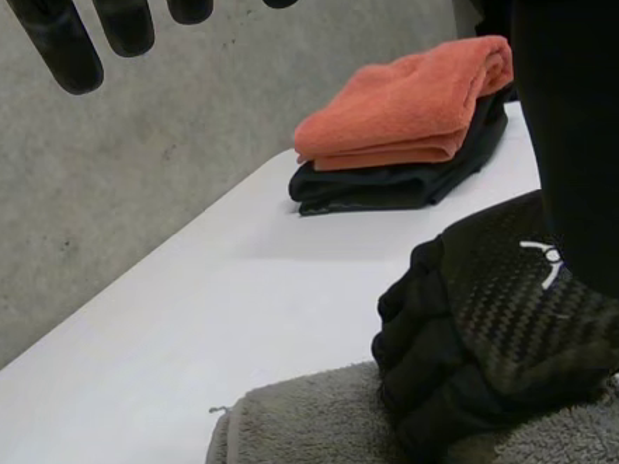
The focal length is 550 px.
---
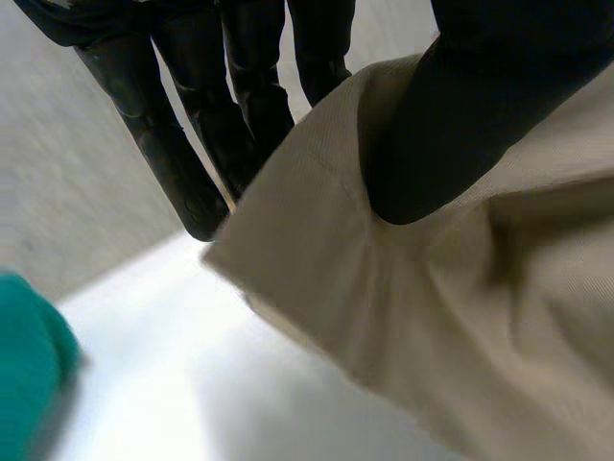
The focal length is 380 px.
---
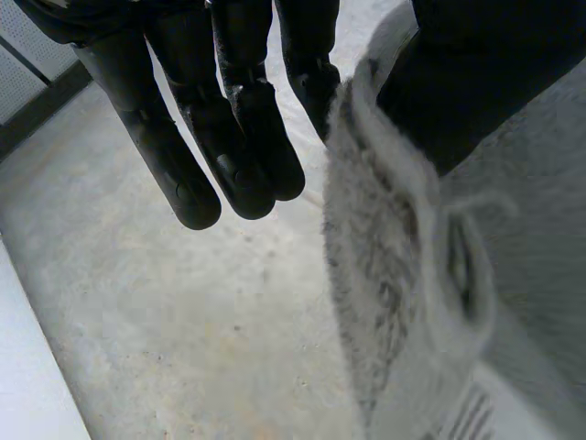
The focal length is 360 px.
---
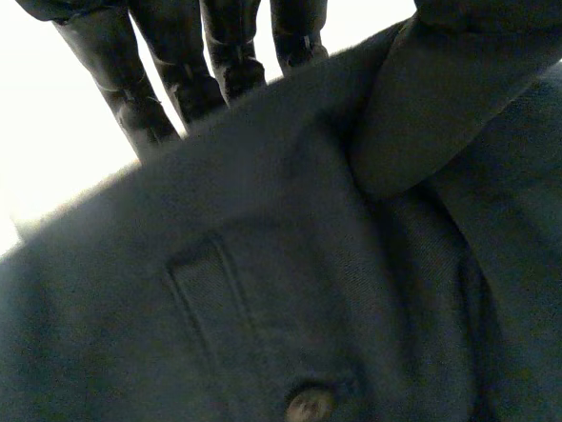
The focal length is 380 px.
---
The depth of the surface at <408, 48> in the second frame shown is 874 millimetres.
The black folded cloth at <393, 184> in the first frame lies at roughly 568 millimetres from the camera.
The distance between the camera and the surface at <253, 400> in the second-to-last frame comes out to 553 millimetres.
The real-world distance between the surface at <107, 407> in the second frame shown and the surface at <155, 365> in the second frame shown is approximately 40 millimetres.
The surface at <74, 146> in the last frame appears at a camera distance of 605 millimetres.
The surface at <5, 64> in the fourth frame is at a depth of 633 millimetres.
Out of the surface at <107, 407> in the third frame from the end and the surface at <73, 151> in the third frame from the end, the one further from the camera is the surface at <73, 151> in the third frame from the end.
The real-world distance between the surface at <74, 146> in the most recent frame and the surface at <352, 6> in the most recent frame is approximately 517 millimetres.
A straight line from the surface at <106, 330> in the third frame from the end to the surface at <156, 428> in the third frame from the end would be 208 millimetres long.
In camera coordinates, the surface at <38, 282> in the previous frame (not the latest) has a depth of 829 millimetres.
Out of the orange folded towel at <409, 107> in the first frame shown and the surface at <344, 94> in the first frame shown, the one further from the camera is the surface at <344, 94> in the first frame shown.
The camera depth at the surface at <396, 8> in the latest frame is 622 millimetres.
